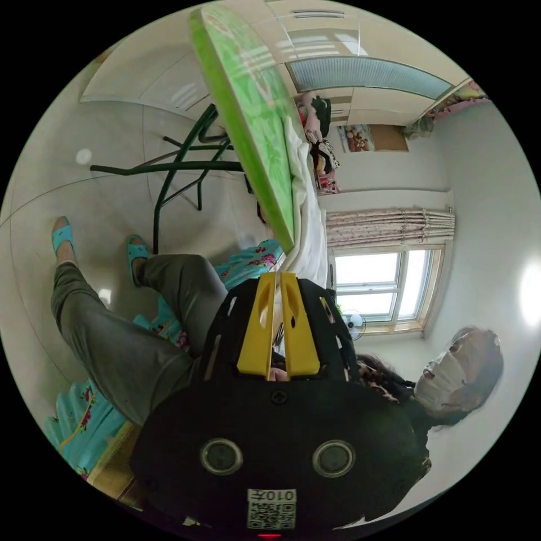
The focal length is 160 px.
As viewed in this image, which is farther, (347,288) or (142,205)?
(347,288)

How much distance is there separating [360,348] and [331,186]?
321.4 centimetres

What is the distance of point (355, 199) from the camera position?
1995 mm

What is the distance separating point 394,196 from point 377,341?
292.2 cm

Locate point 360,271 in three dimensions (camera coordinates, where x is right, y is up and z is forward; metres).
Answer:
(1.762, 0.085, 2.828)

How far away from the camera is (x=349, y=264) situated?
111.72 inches

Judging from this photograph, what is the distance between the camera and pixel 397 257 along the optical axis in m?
2.425

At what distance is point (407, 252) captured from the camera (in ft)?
7.205

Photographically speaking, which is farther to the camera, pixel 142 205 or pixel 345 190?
pixel 345 190

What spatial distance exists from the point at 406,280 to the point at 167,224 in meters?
3.825

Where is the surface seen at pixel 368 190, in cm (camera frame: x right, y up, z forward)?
(143.4, 125.9, 188.4)

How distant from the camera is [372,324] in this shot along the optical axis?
3020 millimetres

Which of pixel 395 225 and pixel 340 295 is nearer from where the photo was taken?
pixel 395 225

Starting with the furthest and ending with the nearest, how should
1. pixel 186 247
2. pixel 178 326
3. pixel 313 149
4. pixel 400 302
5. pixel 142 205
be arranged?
pixel 400 302
pixel 313 149
pixel 186 247
pixel 142 205
pixel 178 326

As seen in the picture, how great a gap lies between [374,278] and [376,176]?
6.292ft

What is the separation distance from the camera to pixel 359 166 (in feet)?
5.985

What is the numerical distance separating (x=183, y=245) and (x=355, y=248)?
7.822ft

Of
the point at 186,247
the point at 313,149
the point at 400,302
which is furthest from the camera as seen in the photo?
the point at 400,302

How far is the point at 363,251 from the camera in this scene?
2.349 m

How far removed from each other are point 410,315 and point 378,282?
1296mm

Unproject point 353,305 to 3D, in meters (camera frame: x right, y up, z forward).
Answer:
(1.751, -0.634, 3.102)

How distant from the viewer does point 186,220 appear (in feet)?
3.464

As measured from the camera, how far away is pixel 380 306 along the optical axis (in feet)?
9.650
